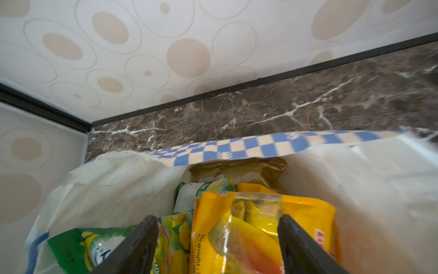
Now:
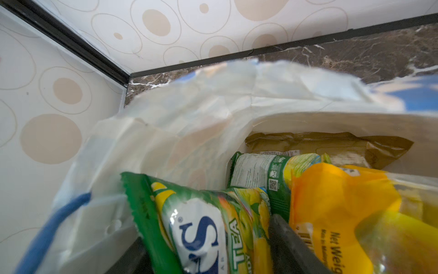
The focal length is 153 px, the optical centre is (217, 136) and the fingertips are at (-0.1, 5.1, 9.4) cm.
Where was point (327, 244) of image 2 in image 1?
[197, 242]
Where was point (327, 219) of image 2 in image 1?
[202, 227]
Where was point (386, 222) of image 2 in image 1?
[222, 223]
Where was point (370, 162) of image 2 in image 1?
[269, 175]
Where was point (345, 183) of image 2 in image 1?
[216, 202]
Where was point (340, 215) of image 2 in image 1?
[208, 223]
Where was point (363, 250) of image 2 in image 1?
[209, 241]
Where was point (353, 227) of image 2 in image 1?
[210, 229]
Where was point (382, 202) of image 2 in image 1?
[224, 211]
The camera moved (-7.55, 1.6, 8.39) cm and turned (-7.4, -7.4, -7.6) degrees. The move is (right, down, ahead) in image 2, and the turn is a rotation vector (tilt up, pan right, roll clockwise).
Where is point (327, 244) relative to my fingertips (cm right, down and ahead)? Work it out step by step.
Match in image 1: (197, 242)
Lens distortion: small
Without the rotation = (197, 242) rotated by (7.4, 7.4, 7.6) degrees = (206, 212)
Disparity in x = 206 − 327 = -121 px
Pixels from centre = 206 − 217 = -11 px
Depth = (focal length × move right − pixels from centre × move ahead) / disparity = (153 × (-7.55) − (-11) × 8.39) / (-121) = (-1155.15 − (-92.29)) / (-121) = -1062.86 / (-121) = 8.8 cm
Right of the camera ≈ 6.4 cm
Down from the camera ≈ 5.8 cm
Offset = (right, down, depth) − fingertips = (6.4, 5.8, 8.8) − (-0.1, 5.1, 9.4) = (6.5, 0.7, -0.6) cm
Would the fingertips close on that exact spot? no
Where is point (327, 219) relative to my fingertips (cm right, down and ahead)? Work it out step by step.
Match in image 1: (202, 227)
Lens distortion: small
Without the rotation = (202, 227) rotated by (7.4, 7.4, 7.6) degrees = (212, 200)
Disparity in x = 212 − 327 = -115 px
Pixels from centre = 212 − 217 = -5 px
Depth = (focal length × move right − pixels from centre × move ahead) / disparity = (153 × (-7.55) − (-5) × 8.39) / (-115) = (-1155.15 − (-41.95)) / (-115) = -1113.2 / (-115) = 9.7 cm
Right of the camera ≈ 7.0 cm
Down from the camera ≈ 4.9 cm
Offset = (right, down, depth) − fingertips = (7.0, 4.9, 9.7) − (-0.1, 5.1, 9.4) = (7.1, -0.2, 0.3) cm
Would the fingertips close on that exact spot? no
